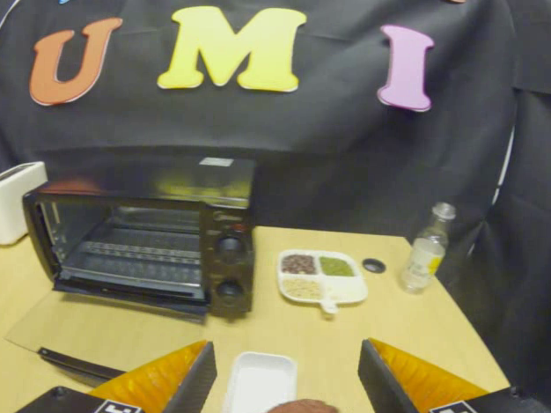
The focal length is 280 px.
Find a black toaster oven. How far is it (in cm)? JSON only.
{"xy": [140, 224], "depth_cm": 53.5}
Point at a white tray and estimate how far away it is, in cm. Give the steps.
Position in the image: (343, 289)
Edges: (277, 280), (365, 284)
Size in the image = √((365 − 277)² + (284 − 280)²) = 88 px
True size ≈ 16.5 cm
Distance = focal length × true size ÷ size in the image = 280 × 16.5 ÷ 88 = 52.5 cm
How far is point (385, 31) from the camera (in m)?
0.530
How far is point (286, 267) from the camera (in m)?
0.541
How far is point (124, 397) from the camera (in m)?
0.075
